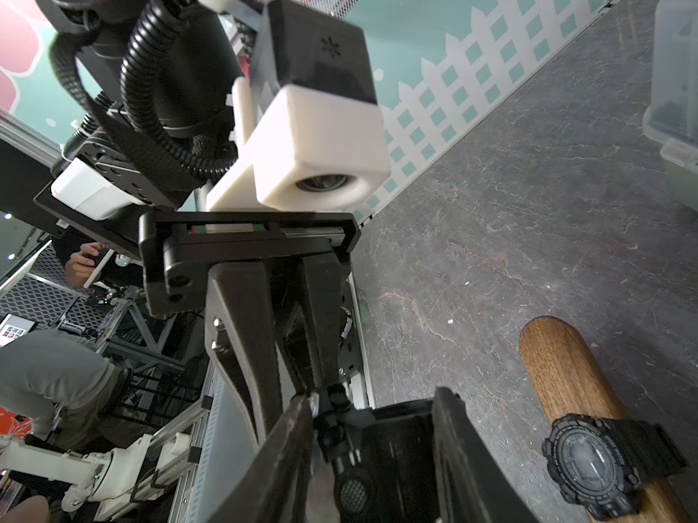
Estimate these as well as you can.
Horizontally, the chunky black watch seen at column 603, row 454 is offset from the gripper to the right.
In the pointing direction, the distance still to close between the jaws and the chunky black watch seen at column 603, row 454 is 0.054 m.
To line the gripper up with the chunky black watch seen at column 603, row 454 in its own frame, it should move 0.153 m right and 0.106 m down.
